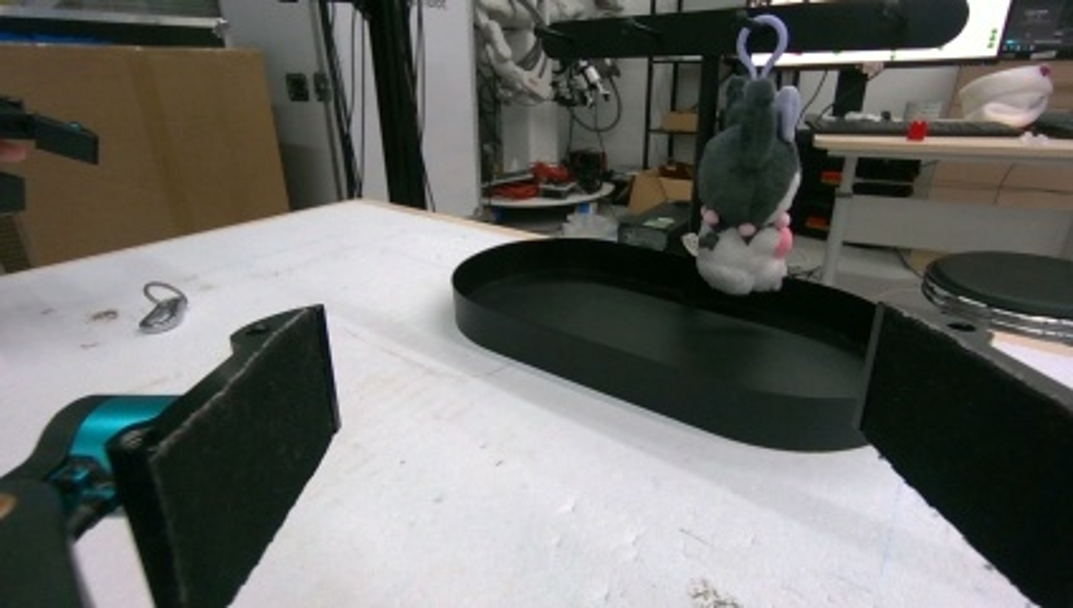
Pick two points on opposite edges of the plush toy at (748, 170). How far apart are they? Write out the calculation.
True span ≈ 13.1 cm
Opposite edges: (745, 293), (752, 67)
Span in the image = √((752 - 745)² + (293 - 67)²) = 226 px
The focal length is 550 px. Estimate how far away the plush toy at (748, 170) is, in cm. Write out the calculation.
Distance from the camera = focal length × true span / span in the image = 550 × 13.1 / 226 = 31.9 cm
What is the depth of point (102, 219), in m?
1.664
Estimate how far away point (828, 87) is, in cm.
261.4
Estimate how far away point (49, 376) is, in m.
0.329
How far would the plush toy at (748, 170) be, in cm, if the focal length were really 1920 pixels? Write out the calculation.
Distance from the camera = focal length × true span / span in the image = 1920 × 13.1 / 226 = 111.3 cm
